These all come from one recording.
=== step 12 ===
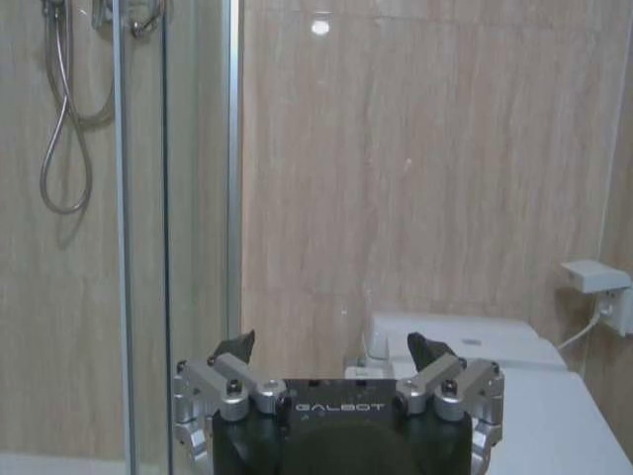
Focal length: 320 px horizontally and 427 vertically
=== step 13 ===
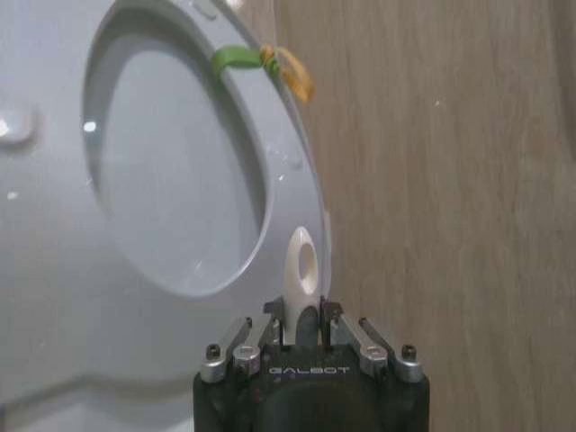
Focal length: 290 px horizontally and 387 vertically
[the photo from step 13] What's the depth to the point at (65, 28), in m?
0.293 m

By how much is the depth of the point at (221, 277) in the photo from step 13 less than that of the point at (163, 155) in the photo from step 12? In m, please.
0.206 m

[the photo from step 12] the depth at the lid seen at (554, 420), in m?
0.591 m

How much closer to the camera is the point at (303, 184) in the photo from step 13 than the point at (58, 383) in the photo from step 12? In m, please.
0.570 m

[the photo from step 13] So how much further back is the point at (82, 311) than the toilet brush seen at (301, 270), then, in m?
0.050 m

